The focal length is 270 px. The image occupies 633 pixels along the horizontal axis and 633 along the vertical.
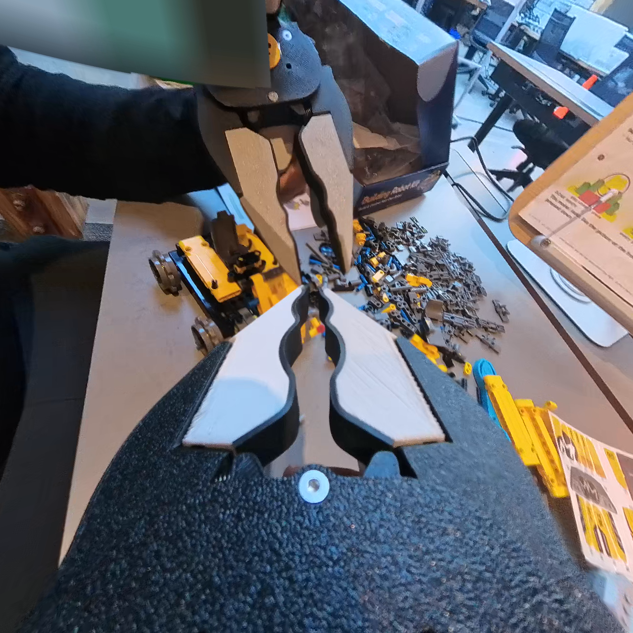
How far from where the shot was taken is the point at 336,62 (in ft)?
1.346

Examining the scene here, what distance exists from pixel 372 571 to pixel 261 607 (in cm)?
1.7

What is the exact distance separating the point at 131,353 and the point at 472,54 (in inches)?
224.97

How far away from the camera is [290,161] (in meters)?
0.204

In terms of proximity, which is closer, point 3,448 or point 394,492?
point 394,492

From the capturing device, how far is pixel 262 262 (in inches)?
9.86

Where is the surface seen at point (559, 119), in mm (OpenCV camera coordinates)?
(1441, -1166, 1572)

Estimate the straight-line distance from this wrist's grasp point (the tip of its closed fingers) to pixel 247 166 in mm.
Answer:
88

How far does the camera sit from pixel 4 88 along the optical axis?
23.4 cm

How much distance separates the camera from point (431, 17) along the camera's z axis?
2.554 metres

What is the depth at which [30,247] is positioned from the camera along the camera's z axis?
343mm

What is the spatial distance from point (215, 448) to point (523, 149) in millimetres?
2746

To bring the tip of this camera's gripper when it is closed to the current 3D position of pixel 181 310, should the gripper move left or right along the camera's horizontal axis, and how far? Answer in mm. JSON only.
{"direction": "left", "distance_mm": 129}

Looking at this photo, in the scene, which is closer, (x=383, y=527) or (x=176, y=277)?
(x=383, y=527)

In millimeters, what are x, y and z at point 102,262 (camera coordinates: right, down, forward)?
(-287, -72, 356)

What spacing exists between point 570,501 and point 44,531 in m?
0.451

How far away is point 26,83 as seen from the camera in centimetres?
24.0

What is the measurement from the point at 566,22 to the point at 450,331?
487.5 centimetres

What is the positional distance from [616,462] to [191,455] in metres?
0.468

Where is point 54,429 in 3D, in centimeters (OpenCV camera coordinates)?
(-24.6, 10.5, 24.9)

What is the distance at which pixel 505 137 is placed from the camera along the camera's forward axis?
3.285 m

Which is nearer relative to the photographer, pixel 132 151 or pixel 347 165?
pixel 347 165

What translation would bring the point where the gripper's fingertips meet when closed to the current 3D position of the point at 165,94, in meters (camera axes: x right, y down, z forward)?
(-0.145, -0.200, 0.102)

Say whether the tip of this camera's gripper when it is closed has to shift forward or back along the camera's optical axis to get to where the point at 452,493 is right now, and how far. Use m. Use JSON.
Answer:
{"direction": "back", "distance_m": 0.099}

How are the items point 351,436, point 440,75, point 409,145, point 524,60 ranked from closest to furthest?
point 351,436 → point 440,75 → point 409,145 → point 524,60

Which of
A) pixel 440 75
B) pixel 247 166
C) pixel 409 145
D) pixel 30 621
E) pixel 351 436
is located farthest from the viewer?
pixel 409 145

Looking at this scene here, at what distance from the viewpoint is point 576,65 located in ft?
9.842
